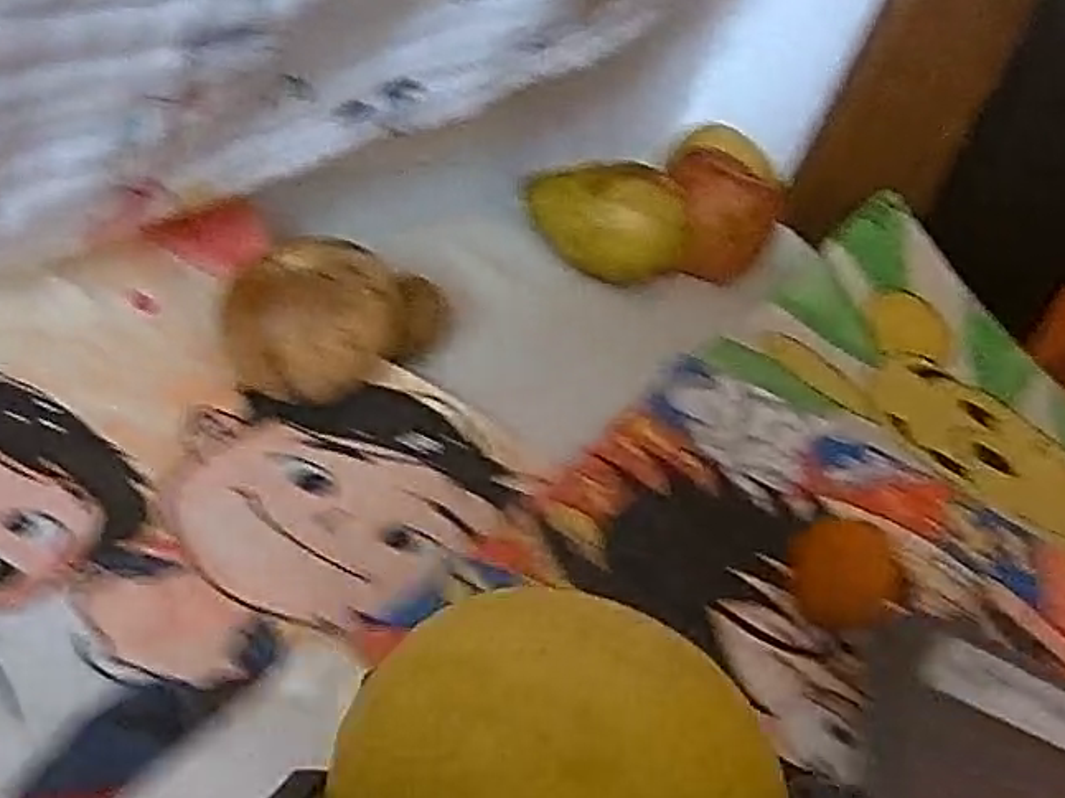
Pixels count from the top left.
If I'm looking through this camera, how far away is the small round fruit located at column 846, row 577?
around 34 cm
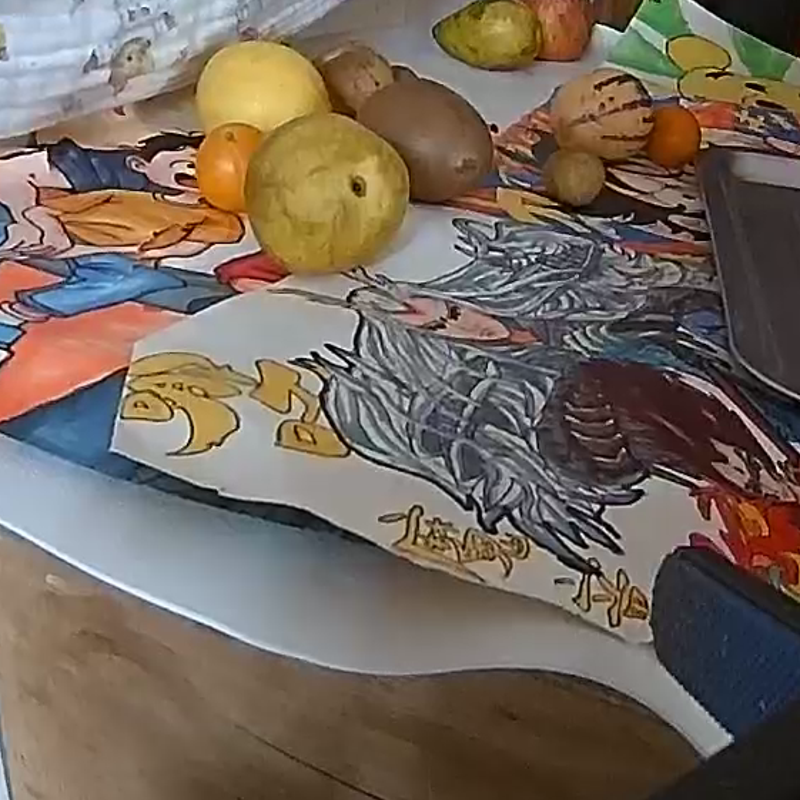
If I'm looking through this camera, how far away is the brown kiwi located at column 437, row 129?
around 42 cm
